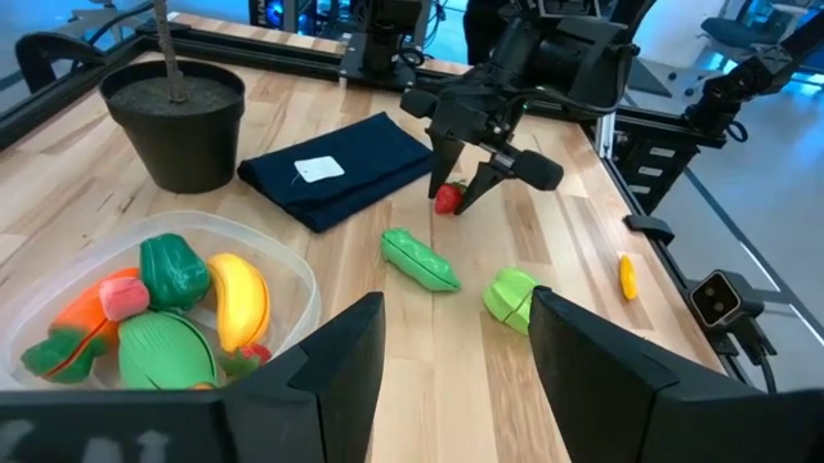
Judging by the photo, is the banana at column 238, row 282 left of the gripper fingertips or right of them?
Left
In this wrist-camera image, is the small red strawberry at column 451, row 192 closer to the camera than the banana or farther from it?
Farther
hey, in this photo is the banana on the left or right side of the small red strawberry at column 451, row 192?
Left
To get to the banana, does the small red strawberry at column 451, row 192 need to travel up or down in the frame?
Down
